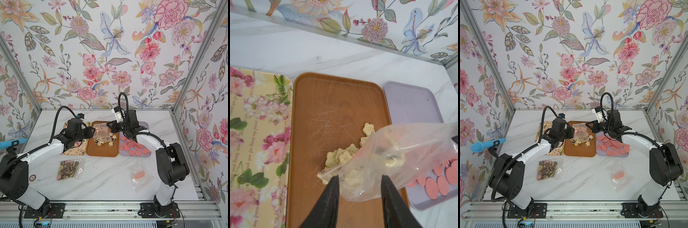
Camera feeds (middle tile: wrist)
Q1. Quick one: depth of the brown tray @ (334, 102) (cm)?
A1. 29.0 centimetres.

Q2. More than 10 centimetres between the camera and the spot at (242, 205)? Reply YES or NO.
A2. YES.

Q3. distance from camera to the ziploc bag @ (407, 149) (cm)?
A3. 9.9 centimetres.

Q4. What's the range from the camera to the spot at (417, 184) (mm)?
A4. 284 millimetres.

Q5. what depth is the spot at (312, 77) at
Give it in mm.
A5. 292 millimetres.

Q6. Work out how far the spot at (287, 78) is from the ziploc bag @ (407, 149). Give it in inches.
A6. 9.7 inches.

